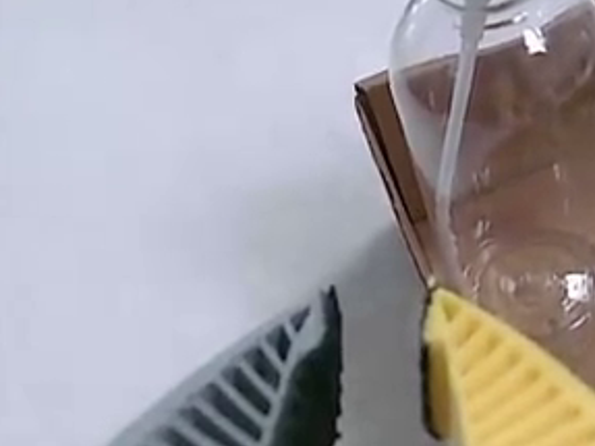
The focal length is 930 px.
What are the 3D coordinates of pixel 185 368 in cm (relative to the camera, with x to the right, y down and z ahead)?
(-2.8, 3.7, 24.8)

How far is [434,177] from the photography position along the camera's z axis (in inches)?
7.27

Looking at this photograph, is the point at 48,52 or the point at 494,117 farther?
the point at 48,52

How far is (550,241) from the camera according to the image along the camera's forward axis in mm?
194

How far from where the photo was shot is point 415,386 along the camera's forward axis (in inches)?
8.84

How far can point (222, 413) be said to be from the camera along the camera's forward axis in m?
0.103

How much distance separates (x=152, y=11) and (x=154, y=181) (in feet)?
0.273

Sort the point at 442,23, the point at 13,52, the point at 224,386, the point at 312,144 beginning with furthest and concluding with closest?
1. the point at 13,52
2. the point at 312,144
3. the point at 442,23
4. the point at 224,386

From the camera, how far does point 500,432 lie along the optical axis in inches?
3.87

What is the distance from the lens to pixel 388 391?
226mm

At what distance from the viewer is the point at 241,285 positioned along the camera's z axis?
0.848 ft

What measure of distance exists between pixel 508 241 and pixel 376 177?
3.08 inches

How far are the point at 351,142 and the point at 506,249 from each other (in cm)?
9.2

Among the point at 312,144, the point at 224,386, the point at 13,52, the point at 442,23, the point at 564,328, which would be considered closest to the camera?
the point at 224,386

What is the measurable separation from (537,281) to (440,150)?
0.046 m

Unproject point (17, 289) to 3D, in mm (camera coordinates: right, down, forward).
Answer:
(-79, 18, 283)

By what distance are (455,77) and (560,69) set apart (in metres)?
0.019

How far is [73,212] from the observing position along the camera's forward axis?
11.60 inches

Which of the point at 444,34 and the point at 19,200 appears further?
the point at 19,200

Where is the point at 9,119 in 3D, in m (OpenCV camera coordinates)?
(-0.097, -0.036, 0.330)

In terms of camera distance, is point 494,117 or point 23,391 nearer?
point 494,117

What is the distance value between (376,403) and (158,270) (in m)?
0.079

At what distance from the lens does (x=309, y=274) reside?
0.833ft
